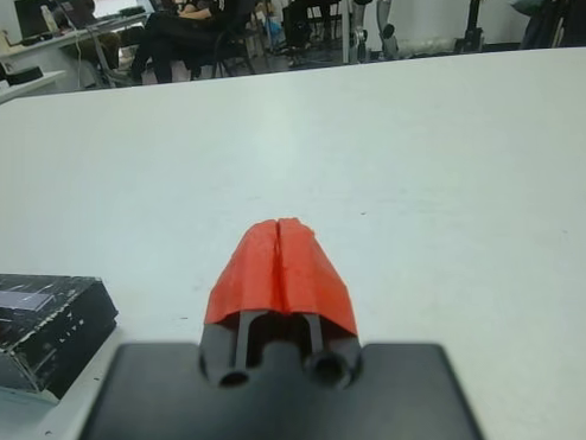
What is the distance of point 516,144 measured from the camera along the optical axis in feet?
1.004

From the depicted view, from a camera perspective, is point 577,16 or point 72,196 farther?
point 577,16

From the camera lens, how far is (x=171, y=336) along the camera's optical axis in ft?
0.577

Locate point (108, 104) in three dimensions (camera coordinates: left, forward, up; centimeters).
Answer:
(33.3, 65.1, 20.7)

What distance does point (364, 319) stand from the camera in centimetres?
17.0

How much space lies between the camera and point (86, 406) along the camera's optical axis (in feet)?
0.483

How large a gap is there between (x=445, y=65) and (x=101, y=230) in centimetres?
50.5

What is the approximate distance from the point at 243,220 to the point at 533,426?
0.201 m

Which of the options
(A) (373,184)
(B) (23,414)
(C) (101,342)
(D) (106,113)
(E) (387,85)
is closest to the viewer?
(B) (23,414)

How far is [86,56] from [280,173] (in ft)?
11.032

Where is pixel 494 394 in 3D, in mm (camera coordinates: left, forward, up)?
(-77, 132, -66)

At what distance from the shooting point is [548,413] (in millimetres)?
123

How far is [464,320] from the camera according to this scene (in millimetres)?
162

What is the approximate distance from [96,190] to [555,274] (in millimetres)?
368

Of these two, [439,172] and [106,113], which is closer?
[439,172]

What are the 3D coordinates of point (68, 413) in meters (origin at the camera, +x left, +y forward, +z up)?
(0.101, 0.145, -0.086)

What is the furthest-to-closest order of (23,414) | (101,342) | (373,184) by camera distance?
(373,184) → (101,342) → (23,414)

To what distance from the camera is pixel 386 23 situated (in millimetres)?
2701

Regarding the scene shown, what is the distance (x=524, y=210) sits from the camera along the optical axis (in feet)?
0.745

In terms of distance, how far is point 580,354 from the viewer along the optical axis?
141 mm

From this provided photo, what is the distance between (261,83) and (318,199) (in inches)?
15.87

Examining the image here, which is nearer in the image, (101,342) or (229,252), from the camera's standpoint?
(101,342)

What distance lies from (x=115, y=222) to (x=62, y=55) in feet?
10.291
